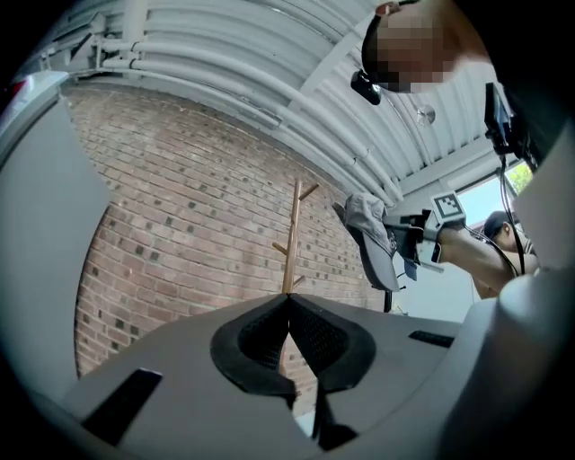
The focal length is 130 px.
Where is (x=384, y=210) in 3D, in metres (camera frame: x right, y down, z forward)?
(0.255, -0.049, 0.312)

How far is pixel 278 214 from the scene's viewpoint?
2.918ft

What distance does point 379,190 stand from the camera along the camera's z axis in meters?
1.489

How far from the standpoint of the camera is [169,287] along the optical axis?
1.477ft

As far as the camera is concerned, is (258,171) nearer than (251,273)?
No

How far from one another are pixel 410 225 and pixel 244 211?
0.741 meters

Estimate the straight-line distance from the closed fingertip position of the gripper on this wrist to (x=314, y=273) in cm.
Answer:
84.7

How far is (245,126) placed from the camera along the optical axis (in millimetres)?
994

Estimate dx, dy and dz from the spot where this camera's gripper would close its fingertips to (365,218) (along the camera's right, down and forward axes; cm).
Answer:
(16.4, -7.6, 16.5)

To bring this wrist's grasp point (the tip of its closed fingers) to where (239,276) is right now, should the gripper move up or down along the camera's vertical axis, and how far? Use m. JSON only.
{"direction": "down", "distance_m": 0.182}

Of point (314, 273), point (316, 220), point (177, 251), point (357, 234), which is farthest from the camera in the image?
point (316, 220)

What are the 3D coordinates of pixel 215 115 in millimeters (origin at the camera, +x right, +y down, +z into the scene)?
(-598, -946, 849)

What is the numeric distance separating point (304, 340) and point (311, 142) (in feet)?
4.590

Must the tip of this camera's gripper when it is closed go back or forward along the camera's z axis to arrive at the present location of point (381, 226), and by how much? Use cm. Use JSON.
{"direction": "forward", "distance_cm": 16.0}

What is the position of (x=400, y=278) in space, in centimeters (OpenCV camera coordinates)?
(148.3, 64.4, 141.9)

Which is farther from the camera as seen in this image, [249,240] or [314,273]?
[314,273]

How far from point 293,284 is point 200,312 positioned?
45.4 cm

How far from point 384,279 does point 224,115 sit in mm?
1471

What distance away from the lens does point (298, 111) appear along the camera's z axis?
3.432 feet

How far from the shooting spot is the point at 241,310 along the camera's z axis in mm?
80

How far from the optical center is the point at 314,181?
49.02 inches

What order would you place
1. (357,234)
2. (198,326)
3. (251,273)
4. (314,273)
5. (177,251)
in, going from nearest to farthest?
(198,326) < (357,234) < (177,251) < (251,273) < (314,273)

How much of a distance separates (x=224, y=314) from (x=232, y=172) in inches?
34.77

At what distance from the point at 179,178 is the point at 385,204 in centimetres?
231.9

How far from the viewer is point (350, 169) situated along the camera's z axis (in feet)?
4.338

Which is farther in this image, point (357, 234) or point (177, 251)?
point (177, 251)

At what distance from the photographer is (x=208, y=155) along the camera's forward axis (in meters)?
0.730
